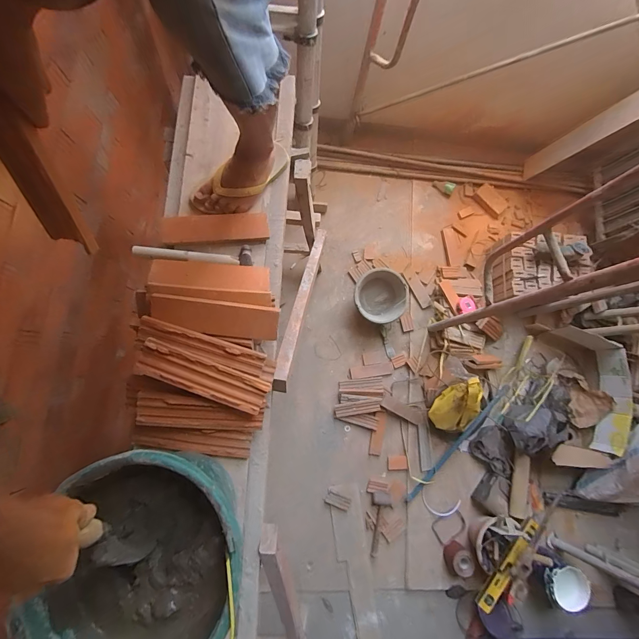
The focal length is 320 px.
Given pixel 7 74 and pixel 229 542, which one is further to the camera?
pixel 229 542

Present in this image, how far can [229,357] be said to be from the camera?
2.006ft

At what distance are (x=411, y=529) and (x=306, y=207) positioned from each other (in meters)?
1.577

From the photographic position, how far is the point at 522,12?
135.3 cm

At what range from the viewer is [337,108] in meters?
1.805

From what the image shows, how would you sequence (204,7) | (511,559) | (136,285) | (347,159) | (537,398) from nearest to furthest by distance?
1. (204,7)
2. (136,285)
3. (511,559)
4. (537,398)
5. (347,159)

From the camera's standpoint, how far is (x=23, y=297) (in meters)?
0.666

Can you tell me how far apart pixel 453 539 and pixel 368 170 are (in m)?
2.063

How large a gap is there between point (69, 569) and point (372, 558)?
62.63 inches

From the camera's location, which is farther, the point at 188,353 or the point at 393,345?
the point at 393,345

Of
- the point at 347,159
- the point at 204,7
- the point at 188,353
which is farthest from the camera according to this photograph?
the point at 347,159

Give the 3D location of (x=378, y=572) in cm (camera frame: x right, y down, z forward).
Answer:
(28.1, 119.5, 151.6)

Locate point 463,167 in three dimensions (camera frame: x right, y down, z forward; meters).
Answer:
(0.894, -0.943, 1.989)

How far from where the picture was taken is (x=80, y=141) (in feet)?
2.655

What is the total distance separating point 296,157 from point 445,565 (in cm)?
190.0

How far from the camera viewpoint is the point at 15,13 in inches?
11.36

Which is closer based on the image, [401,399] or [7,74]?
[7,74]

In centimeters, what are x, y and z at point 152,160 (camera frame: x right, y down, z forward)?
(-62.1, -59.4, 119.6)

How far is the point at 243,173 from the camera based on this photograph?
0.705 meters

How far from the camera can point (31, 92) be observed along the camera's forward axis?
343 mm

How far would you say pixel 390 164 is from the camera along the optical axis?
1958 millimetres

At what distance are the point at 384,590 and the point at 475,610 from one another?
470 millimetres

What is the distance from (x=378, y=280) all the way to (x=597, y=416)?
1.332 meters
